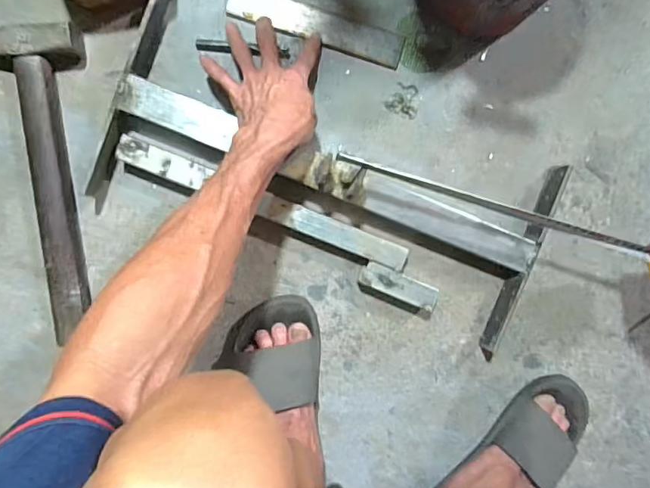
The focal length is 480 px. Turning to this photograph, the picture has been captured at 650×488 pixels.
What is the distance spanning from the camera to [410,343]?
609mm

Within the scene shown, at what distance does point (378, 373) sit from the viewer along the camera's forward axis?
61.0cm

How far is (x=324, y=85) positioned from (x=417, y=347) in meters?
0.34

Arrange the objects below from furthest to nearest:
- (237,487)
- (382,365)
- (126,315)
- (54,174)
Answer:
1. (382,365)
2. (54,174)
3. (126,315)
4. (237,487)

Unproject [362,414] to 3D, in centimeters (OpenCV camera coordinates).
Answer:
(4.9, 21.8, 61.3)

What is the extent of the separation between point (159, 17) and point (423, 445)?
0.61 meters

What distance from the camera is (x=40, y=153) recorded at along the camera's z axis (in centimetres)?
53.3

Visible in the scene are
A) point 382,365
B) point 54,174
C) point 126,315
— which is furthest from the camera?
point 382,365

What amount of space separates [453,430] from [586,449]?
0.633 feet

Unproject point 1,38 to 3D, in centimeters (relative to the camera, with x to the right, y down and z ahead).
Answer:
(-34.7, -22.0, 52.9)

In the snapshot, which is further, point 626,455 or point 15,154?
point 626,455

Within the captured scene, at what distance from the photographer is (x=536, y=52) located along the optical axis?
588 millimetres

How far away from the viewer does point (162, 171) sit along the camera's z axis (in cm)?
54.4

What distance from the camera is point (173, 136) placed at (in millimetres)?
542

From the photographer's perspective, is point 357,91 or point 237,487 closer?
point 237,487

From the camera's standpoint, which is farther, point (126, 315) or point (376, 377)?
point (376, 377)

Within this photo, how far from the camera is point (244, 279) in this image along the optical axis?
595 millimetres

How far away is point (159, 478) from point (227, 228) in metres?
0.23

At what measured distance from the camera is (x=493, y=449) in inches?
22.79

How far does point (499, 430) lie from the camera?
0.60m

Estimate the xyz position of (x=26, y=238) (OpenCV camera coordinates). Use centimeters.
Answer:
(-34.7, -0.6, 57.0)

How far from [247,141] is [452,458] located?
476 mm

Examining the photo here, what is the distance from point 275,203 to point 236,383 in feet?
1.10
